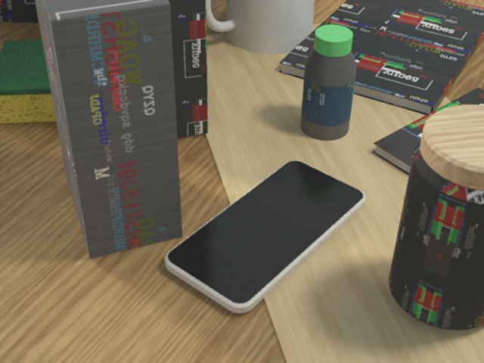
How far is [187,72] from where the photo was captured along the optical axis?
58.1 centimetres

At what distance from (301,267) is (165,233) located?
0.326 ft

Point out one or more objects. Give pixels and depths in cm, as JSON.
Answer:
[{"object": "phone", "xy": [264, 235], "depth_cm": 51.1}, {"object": "box", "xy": [116, 117], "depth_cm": 44.2}]

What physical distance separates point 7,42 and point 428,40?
414 millimetres

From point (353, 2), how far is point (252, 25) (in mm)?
150

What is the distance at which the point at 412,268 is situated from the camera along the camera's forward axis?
0.438 m

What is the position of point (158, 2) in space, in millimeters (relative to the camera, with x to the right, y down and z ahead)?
(-47, -101, 410)

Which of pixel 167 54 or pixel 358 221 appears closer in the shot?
pixel 167 54

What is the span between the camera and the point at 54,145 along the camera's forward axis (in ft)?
2.000

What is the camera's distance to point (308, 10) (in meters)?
0.727

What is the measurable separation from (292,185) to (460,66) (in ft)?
0.830

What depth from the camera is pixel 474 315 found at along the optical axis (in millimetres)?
442

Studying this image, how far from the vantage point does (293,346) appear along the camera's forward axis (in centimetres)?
44.5

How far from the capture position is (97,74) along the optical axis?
0.420m

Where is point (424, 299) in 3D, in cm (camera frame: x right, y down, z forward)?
(11.2, 7.2, 44.2)

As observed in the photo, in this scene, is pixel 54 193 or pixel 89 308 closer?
pixel 89 308

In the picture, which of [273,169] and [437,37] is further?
[437,37]

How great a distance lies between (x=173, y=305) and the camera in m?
0.472
